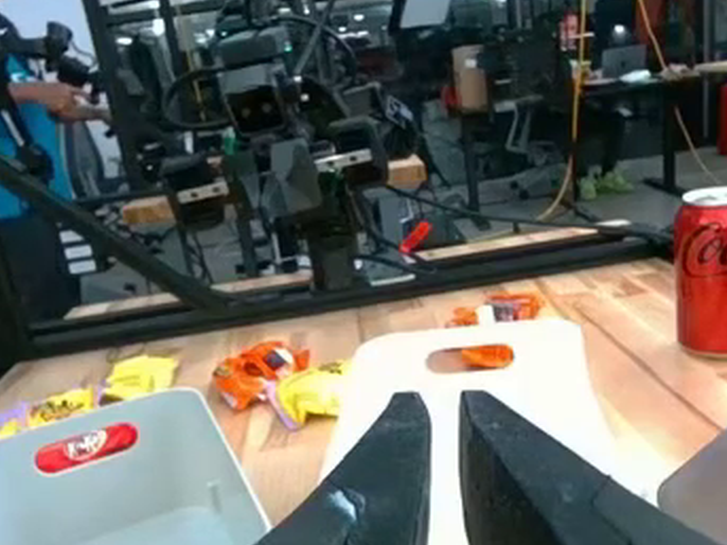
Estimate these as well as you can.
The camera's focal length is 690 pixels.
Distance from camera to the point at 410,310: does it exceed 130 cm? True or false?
False.
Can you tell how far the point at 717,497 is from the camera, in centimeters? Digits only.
27.9
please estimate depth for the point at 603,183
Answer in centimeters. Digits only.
446.0
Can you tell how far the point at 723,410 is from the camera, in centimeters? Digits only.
44.7
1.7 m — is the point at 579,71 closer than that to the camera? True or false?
False.
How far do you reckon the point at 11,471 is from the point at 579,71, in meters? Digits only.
4.092
